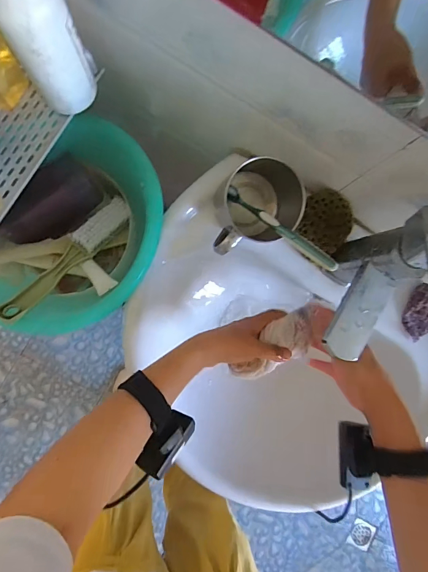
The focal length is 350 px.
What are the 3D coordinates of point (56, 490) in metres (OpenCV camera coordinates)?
(-0.127, 0.165, 0.280)

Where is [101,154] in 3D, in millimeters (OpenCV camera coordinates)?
(-152, -177, 471)

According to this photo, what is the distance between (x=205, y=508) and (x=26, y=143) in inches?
28.06

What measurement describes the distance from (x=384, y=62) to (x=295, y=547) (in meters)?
1.45

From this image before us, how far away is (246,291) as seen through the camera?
1.845 feet

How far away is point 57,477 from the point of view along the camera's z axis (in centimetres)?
28.3

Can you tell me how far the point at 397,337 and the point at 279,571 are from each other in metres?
1.17

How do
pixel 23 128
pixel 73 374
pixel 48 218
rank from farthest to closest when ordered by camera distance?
pixel 73 374
pixel 48 218
pixel 23 128

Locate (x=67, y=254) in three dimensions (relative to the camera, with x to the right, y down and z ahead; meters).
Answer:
(-0.203, -0.044, 0.480)

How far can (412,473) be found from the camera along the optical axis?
0.33 metres

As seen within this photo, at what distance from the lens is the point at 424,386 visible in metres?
0.52

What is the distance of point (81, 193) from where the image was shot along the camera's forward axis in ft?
1.59

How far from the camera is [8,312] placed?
426mm

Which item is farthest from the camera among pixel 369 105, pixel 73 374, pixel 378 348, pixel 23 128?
pixel 73 374

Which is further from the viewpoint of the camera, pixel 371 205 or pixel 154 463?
pixel 371 205

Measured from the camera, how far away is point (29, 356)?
1.13 meters

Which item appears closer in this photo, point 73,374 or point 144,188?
point 144,188

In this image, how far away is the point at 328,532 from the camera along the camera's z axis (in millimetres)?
1246

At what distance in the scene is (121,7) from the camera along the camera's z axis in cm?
35.4

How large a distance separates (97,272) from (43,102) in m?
0.22

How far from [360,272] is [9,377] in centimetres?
113.3

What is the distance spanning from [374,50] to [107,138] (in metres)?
0.40

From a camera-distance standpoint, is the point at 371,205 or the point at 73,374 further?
the point at 73,374
